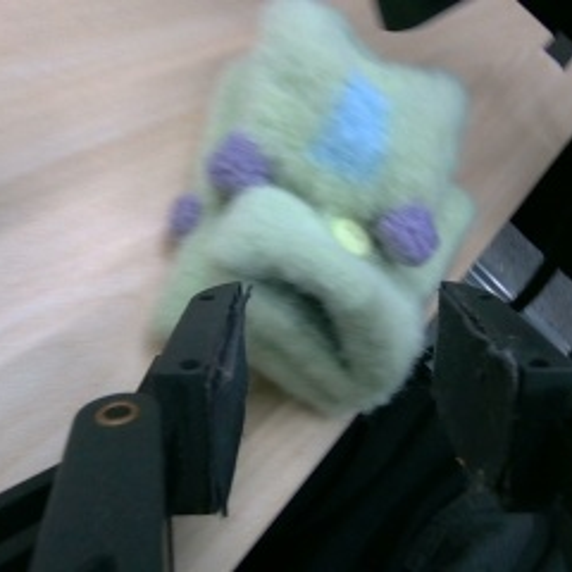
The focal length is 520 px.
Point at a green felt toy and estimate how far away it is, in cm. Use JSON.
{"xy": [322, 218], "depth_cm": 12.9}
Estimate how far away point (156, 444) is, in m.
0.061
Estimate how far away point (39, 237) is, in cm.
13.1
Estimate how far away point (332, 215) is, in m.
0.130
